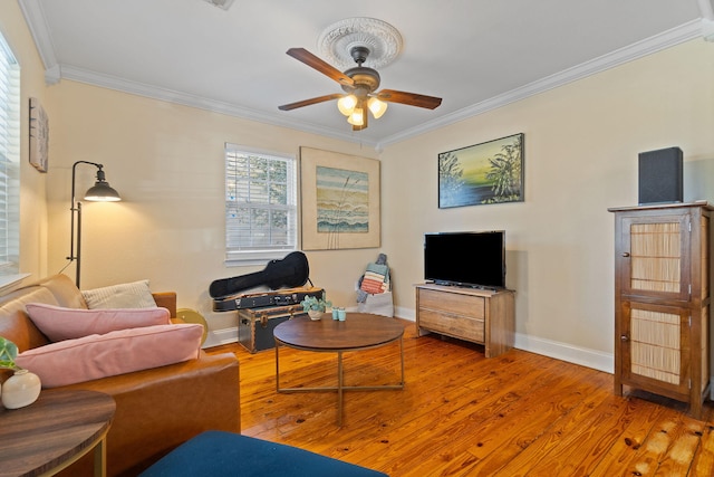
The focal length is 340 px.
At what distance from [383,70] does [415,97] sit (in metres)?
0.67

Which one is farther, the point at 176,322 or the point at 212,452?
the point at 176,322

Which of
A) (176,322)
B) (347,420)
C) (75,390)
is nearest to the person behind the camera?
(75,390)

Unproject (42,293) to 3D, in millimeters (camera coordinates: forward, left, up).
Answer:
(1722, 1583, -276)

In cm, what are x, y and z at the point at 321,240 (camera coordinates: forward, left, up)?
(430, 44, -3)

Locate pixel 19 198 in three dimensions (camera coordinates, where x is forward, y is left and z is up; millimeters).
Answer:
(2037, 2013, 240)

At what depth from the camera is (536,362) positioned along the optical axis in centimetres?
301

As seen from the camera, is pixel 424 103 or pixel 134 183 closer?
pixel 424 103

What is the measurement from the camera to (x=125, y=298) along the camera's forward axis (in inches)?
104

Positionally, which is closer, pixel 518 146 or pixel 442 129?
pixel 518 146

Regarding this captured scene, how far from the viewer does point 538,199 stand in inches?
127

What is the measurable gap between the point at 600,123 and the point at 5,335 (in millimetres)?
3838

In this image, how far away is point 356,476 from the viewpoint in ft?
3.33

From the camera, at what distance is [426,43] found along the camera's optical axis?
8.16 ft

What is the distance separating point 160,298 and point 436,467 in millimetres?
2524

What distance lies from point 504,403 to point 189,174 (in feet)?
11.1

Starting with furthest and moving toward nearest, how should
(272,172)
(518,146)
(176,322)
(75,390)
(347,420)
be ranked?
1. (272,172)
2. (518,146)
3. (176,322)
4. (347,420)
5. (75,390)

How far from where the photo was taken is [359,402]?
90.5 inches

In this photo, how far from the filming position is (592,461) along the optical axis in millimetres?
1701

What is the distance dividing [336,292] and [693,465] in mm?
3399

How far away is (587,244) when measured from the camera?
9.53 feet

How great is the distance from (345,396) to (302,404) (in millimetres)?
307

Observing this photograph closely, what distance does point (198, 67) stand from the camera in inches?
112
